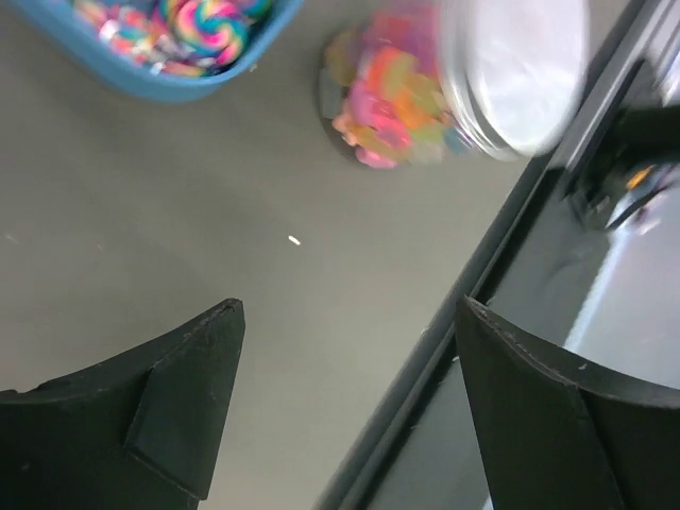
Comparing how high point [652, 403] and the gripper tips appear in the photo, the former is lower.
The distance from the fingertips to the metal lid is 115 mm.
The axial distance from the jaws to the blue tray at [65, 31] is 63 mm.
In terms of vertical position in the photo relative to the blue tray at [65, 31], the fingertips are further down.
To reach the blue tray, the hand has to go left.
